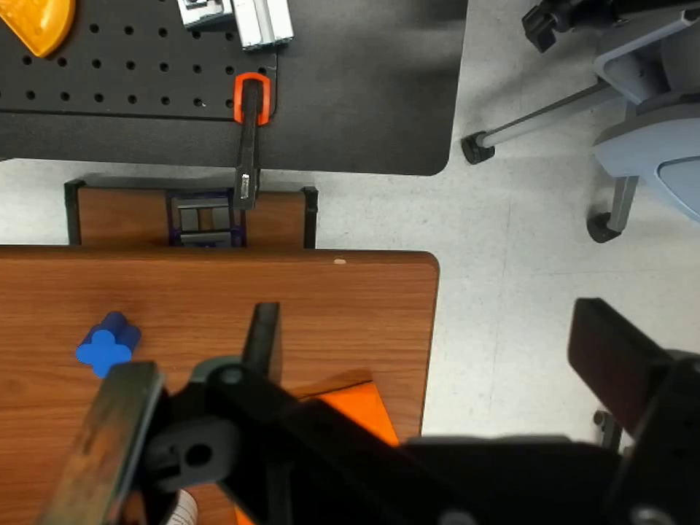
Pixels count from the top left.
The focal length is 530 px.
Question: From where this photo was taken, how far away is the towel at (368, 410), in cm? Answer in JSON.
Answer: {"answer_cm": 51.8}

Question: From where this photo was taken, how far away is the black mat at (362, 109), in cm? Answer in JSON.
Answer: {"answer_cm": 46.0}

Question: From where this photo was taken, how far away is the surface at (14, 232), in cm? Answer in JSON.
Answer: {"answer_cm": 113.4}

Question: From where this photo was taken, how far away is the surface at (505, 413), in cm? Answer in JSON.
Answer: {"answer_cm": 148.1}

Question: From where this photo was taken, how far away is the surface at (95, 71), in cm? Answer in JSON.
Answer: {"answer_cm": 41.7}

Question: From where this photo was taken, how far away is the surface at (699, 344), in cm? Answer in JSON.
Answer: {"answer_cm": 150.7}

